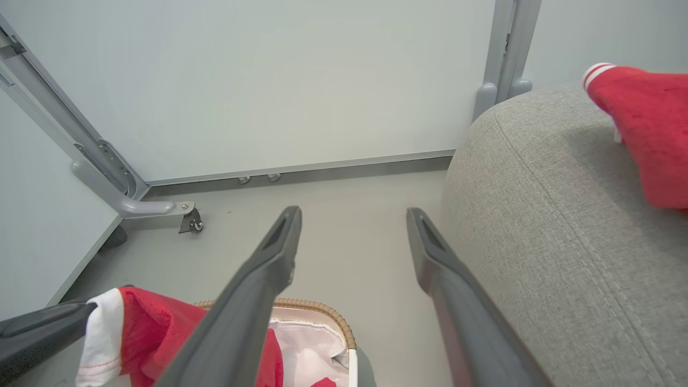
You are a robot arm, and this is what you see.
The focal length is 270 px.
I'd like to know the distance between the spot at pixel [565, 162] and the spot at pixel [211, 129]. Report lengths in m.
Roughly 0.719 m
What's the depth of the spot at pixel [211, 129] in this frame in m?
Roughly 0.675 m
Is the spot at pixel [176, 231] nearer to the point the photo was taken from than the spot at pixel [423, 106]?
No
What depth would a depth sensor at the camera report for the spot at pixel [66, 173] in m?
Roughly 0.597 m
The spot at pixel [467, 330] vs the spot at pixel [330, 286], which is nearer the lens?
The spot at pixel [467, 330]
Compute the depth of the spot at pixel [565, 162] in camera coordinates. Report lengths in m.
Roughly 0.207 m
